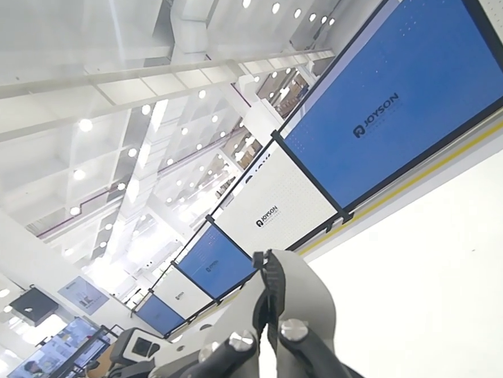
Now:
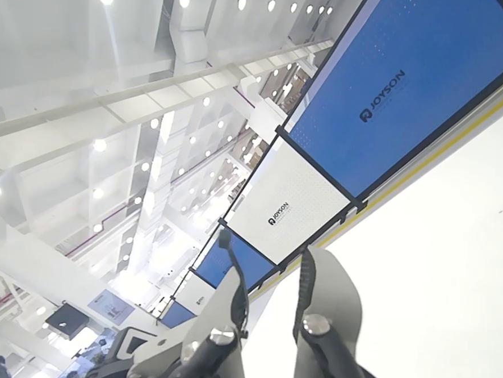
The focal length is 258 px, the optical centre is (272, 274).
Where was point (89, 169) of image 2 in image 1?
[71, 149]
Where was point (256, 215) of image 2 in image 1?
[245, 215]
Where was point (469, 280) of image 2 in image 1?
[444, 309]
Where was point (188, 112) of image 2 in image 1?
[182, 103]
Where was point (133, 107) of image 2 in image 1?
[125, 90]
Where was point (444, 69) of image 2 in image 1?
[433, 98]
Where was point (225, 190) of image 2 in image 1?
[214, 185]
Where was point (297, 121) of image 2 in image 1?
[293, 129]
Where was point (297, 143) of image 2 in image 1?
[291, 149]
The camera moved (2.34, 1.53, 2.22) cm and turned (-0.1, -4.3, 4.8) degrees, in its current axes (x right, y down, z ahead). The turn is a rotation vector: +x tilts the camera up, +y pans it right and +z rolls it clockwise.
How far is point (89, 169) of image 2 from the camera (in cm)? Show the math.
Same point in image 1: (71, 149)
Lens distortion: too large to triangulate
Estimated depth ≈ 588.0 cm
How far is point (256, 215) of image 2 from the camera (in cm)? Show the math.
Same point in image 1: (245, 215)
Lens distortion: small
With the camera's turn undone = (245, 215) rotated by (0.1, 4.3, -4.8) degrees = (260, 217)
Parallax in x = 260 - 256 = 4 px, too small to triangulate
Estimated depth ≈ 288.5 cm
